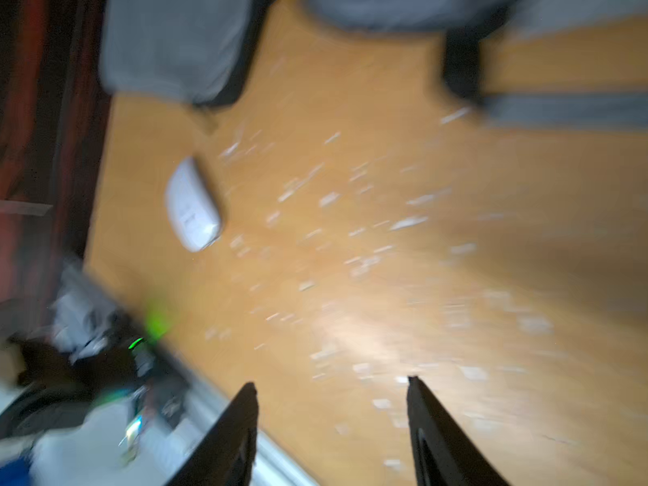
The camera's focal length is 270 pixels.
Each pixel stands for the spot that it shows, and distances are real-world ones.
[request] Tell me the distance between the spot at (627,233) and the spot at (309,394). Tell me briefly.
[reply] Around 0.25 m, point to point.
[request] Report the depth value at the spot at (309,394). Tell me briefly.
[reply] That's 0.25 m.
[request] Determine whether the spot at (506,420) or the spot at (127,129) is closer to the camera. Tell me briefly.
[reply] Pretty sure it's the spot at (506,420).
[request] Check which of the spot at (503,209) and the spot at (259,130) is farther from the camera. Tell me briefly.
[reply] Farther: the spot at (259,130)
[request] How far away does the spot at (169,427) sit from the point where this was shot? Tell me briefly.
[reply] Maybe 0.34 m.
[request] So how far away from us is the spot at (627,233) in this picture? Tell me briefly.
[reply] Around 0.16 m.
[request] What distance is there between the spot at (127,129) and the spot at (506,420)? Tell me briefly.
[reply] Best guess: 0.58 m.
